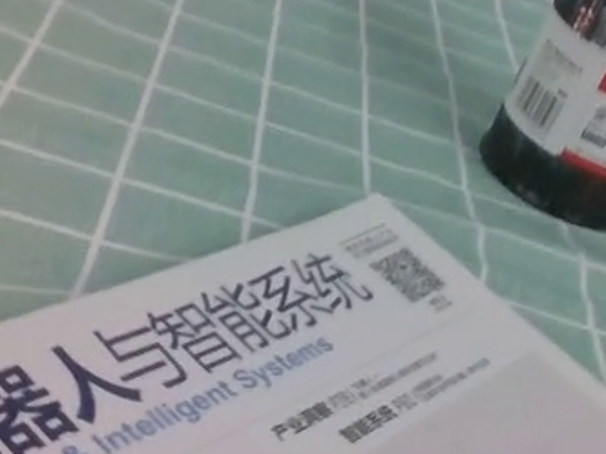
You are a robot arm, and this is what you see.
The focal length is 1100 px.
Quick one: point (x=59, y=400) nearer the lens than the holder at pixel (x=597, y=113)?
yes

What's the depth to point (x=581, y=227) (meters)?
0.50 meters from the camera.

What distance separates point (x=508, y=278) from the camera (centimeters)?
Roughly 44 centimeters from the viewpoint.

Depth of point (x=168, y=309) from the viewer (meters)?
Somewhere near 0.33 meters.

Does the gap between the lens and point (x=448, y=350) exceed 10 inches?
yes

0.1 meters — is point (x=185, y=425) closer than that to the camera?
no

